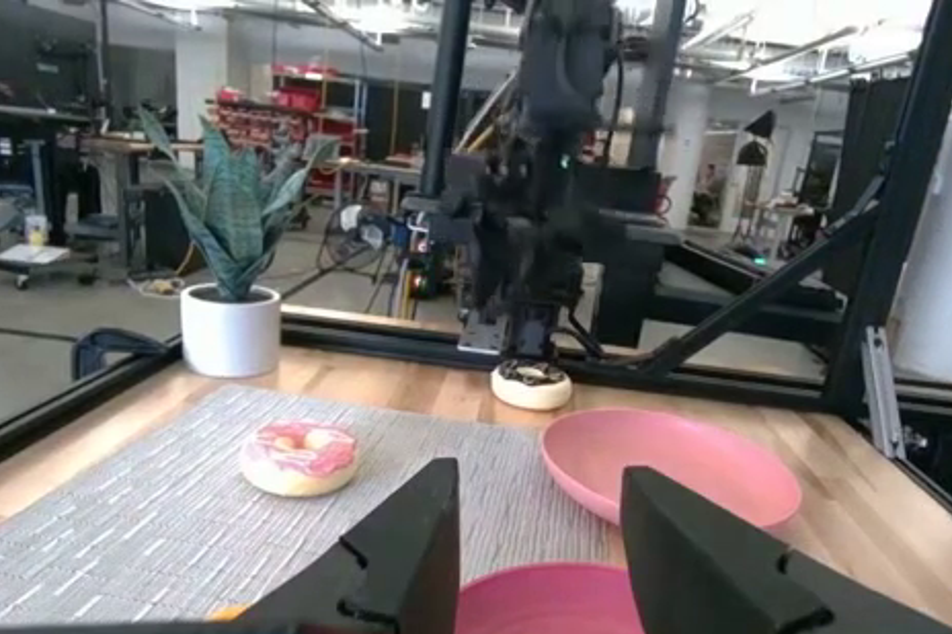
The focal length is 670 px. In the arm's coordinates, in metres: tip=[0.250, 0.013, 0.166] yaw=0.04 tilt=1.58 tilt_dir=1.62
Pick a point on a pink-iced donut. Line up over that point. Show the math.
Pink-iced donut: at (300, 456)
Going straight down, the gripper lands: below the picture
Gap right in the picture: about -0.132 m
Gap up in the picture: about 0.342 m
Picture right, in the arm's axes = (cos(yaw), sin(yaw)) = (cos(0.04), sin(0.04)) = (0.999, 0.040)
Picture up, in the arm's axes = (-sin(yaw), cos(yaw)) = (-0.040, 0.999)
Move = gap right * picture right + gap up * picture up = -0.132 * (0.999, 0.040) + 0.342 * (-0.040, 0.999) = (-0.146, 0.336) m
Goal = tip + move = (0.250, 0.013) + (-0.146, 0.336) = (0.104, 0.349) m
Length of the move = sqrt((-0.146)^2 + 0.336^2) = 0.366 m
Lined up before the move (within 0.02 m)? 0.366 >= 0.02, so no
